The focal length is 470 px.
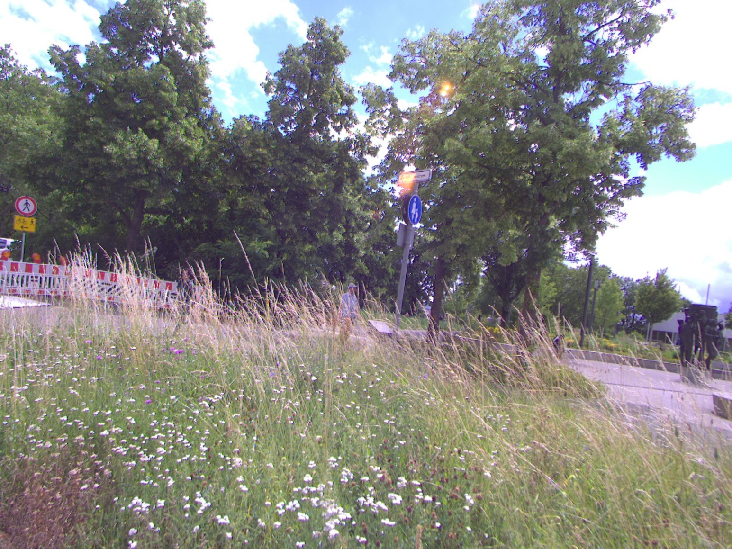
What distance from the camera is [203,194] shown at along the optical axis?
17.1 metres

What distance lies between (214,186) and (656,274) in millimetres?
29775

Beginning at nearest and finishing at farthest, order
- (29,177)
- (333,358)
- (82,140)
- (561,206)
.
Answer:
(333,358), (561,206), (29,177), (82,140)

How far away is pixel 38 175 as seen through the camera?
15351 mm

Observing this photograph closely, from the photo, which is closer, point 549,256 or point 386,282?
point 549,256

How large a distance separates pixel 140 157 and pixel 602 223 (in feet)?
45.7

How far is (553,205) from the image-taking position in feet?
40.7

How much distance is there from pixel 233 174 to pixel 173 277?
13.6ft

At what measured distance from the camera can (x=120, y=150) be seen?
14179 mm

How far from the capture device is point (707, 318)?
2112cm

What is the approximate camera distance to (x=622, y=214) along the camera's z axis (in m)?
25.4

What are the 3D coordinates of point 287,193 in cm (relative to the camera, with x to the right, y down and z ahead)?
(-386, -379, 2268)

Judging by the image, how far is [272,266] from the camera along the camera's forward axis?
15924 millimetres

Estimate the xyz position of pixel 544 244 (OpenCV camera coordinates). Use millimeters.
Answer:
(4375, -698, 11862)

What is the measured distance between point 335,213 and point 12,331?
14.5 meters

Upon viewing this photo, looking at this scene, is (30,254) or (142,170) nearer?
(142,170)

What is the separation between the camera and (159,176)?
1657 cm

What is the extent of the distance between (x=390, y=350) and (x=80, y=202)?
64.9ft

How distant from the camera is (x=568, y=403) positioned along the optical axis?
4.73 meters

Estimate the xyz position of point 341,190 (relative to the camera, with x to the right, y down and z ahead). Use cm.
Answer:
(-106, -340, 1968)

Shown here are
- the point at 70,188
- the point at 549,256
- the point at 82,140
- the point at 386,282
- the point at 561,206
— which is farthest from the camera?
the point at 386,282

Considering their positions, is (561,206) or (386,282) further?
(386,282)

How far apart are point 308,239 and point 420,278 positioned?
107ft
